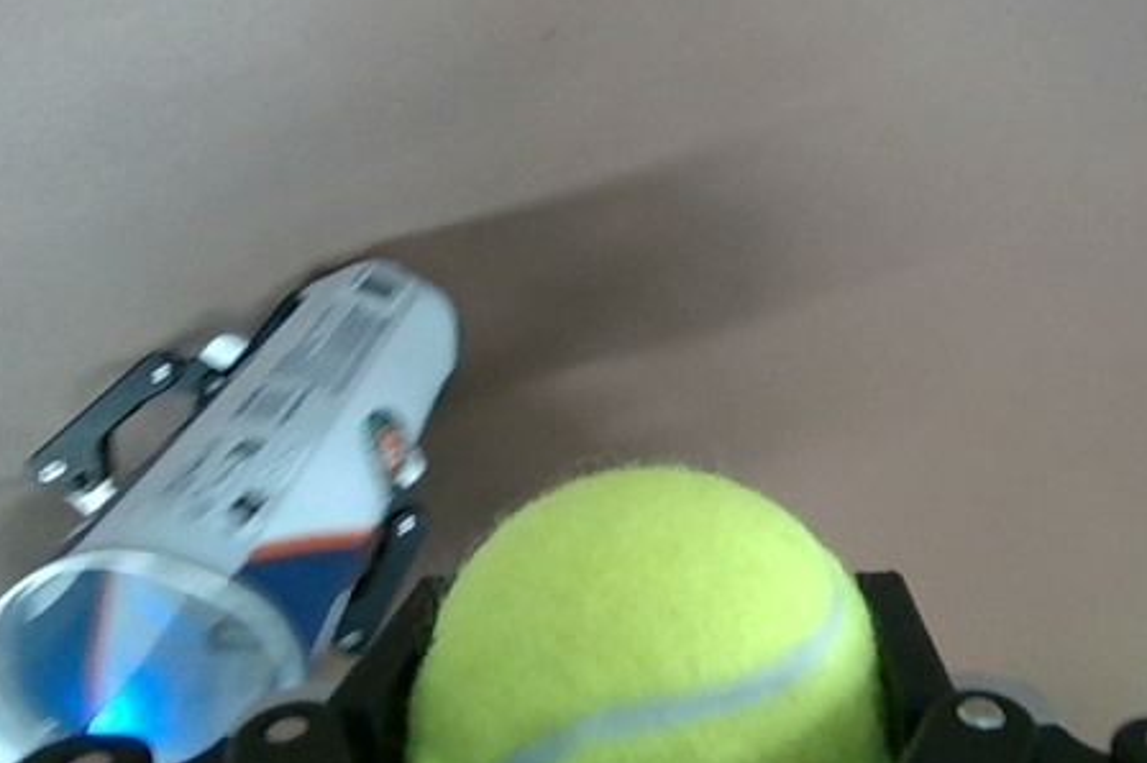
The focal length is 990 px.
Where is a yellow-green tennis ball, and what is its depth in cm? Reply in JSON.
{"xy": [649, 679], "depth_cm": 10.9}
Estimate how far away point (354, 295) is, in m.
0.393
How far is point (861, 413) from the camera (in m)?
0.448
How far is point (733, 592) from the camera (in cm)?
11.9
